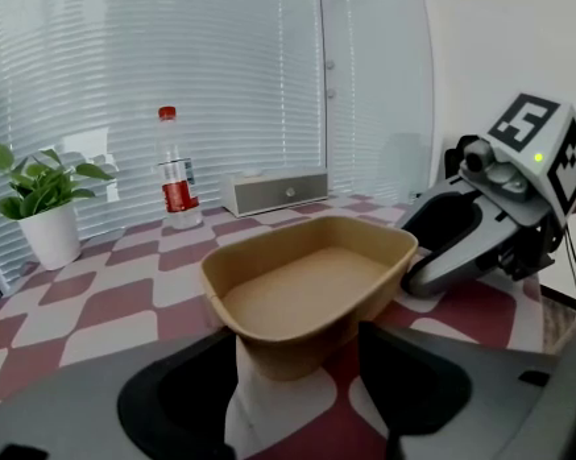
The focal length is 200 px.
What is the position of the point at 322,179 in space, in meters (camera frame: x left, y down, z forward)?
(-0.085, -0.126, 0.484)

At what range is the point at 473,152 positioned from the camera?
0.127 meters

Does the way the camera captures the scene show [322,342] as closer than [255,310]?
Yes

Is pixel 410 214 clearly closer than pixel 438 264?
No

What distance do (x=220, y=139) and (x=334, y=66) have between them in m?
0.515

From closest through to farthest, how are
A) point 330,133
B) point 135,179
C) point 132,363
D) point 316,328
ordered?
1. point 132,363
2. point 316,328
3. point 135,179
4. point 330,133

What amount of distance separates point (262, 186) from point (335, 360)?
0.353 meters

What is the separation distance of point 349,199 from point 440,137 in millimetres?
1462

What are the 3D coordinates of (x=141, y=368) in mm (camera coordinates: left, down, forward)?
(41, 38, 41)

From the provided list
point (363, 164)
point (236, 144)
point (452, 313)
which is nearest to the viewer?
point (452, 313)

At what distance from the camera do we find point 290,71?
0.545 m

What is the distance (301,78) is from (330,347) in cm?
74.0

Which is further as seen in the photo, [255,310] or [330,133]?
[330,133]

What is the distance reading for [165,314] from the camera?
0.488 ft

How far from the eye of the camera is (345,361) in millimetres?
105

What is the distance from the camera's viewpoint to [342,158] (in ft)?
2.473

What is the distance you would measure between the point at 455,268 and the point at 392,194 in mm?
1064

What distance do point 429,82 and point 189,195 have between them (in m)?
1.672

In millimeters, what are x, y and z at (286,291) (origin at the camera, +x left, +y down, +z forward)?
(1, 43, 135)

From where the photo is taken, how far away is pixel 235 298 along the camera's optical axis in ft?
0.434

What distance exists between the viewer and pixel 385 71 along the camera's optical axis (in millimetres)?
769

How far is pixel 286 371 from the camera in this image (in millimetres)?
90

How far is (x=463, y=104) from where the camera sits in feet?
3.418
